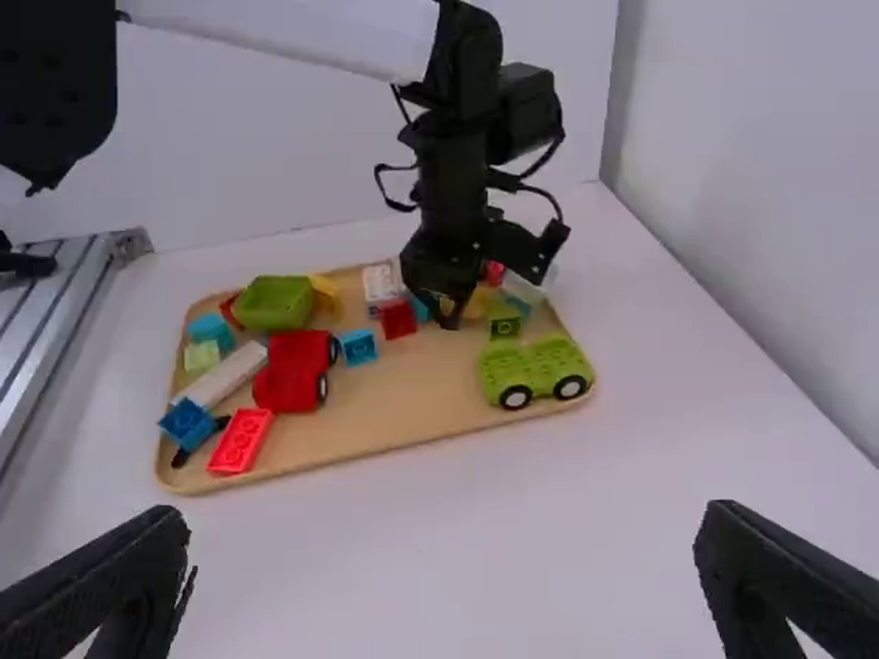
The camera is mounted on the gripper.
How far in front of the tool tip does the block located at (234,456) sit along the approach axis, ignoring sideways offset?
276 millimeters.
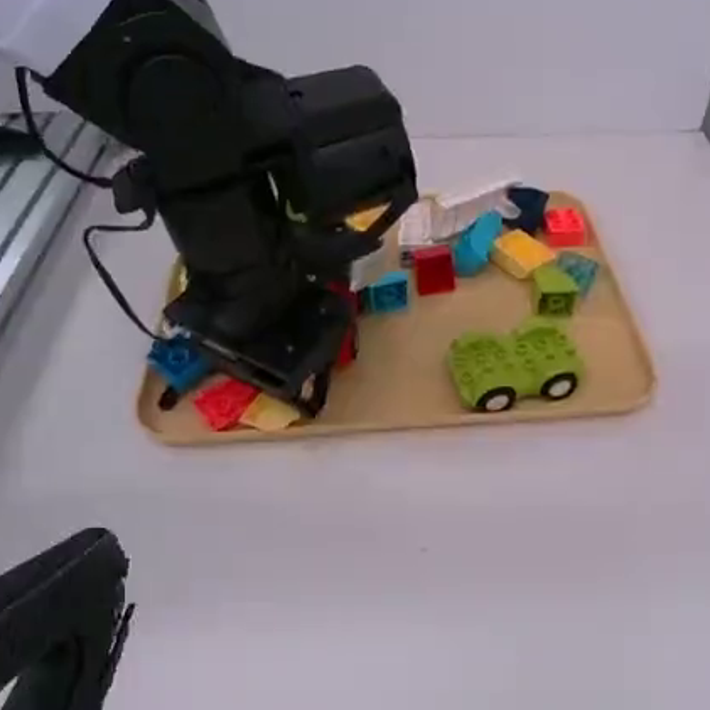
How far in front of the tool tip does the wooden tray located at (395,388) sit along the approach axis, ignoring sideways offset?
352 millimeters.
